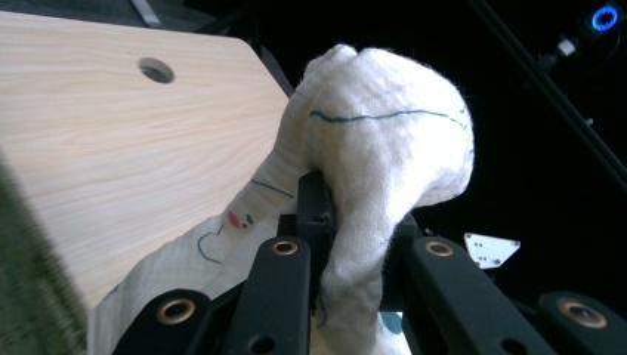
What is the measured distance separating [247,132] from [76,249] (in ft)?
0.96

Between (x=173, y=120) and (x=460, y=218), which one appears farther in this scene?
(x=460, y=218)

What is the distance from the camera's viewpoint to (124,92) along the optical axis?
0.41 metres

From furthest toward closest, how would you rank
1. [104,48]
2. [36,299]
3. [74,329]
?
1. [104,48]
2. [36,299]
3. [74,329]

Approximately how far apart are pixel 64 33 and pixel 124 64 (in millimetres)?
71

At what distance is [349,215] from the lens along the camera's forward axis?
82mm

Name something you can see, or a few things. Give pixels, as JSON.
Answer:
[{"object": "blue ring light", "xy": [604, 17]}]

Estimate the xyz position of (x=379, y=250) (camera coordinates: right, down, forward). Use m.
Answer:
(0.016, 0.018, 0.078)

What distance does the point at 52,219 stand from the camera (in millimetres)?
286

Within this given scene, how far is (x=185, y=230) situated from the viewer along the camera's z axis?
14.25 inches

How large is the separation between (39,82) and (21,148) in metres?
0.09

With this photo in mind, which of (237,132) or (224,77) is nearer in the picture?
(237,132)

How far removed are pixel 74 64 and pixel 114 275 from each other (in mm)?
267

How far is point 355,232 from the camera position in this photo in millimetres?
78

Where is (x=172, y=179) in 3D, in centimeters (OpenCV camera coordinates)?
(-17.0, 0.2, 38.6)

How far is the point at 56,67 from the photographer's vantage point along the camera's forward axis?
1.207 feet

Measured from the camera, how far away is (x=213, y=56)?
0.57 m

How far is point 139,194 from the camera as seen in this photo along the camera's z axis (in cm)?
35.0
